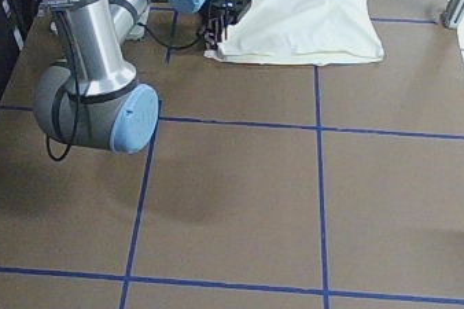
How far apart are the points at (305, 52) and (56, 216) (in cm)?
75.4
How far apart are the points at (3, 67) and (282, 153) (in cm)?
77.7
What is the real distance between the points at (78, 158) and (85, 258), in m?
0.251
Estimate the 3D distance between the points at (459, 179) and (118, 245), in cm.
77.2
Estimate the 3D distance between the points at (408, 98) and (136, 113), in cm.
78.1
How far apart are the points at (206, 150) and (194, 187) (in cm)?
10.0
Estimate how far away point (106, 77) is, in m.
0.784
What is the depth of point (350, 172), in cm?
116.4
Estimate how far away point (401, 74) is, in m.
1.340
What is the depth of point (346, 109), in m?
1.273
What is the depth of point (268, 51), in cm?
137.7
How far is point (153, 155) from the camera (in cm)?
118.8
